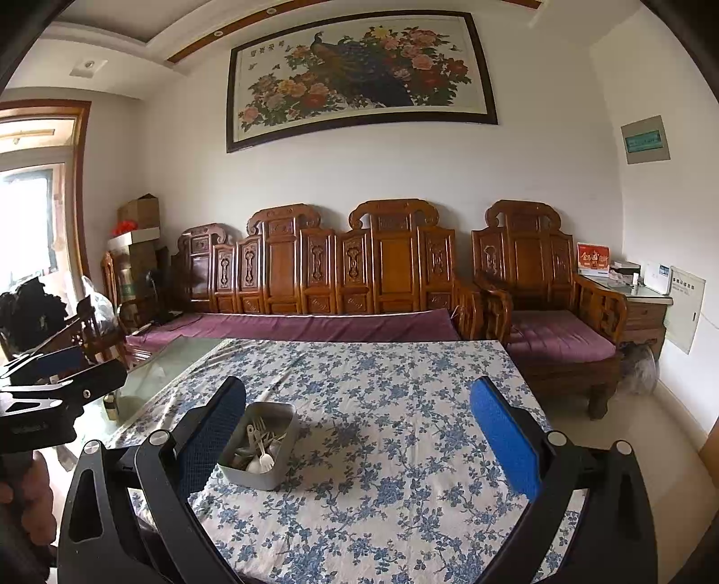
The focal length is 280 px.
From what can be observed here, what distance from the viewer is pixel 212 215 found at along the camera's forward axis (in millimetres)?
1779

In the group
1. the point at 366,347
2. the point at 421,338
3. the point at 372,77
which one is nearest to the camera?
the point at 366,347

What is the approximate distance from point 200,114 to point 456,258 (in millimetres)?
2208

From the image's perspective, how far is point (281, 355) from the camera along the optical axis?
92.6cm

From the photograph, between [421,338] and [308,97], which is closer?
[421,338]

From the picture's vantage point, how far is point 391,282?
1.573m

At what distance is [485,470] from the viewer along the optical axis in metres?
0.405

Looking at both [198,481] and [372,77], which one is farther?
[372,77]

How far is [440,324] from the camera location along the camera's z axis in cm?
133.4

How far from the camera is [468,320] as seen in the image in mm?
1114

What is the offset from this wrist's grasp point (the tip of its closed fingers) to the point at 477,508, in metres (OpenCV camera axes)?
(0.196, 0.300, 0.200)

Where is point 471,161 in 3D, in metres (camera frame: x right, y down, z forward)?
(0.673, -0.842, 1.393)

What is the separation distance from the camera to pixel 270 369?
83.9 cm

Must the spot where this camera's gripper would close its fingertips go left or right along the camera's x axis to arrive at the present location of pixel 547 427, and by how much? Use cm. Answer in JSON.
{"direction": "right", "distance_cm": 41.9}

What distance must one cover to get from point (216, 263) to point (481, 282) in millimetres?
1734

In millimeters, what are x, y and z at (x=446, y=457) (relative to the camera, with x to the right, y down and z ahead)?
(171, 298, 458)

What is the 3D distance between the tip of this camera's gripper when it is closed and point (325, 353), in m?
0.808

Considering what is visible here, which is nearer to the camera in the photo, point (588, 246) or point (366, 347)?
point (366, 347)

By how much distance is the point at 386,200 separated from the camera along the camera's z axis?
154.8 centimetres

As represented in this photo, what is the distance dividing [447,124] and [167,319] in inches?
90.28

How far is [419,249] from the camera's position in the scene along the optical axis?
1.523 meters

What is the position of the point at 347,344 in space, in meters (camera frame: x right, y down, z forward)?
(-0.036, 0.147, 0.971)

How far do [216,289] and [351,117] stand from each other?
58.04 inches

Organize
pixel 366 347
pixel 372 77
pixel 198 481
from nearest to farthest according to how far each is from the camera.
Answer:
pixel 198 481 → pixel 366 347 → pixel 372 77

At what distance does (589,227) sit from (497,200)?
2.396 feet

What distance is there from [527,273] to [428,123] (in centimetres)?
107.4

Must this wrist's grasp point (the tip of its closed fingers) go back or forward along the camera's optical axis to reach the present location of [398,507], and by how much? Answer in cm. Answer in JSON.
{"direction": "forward", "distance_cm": 23.2}
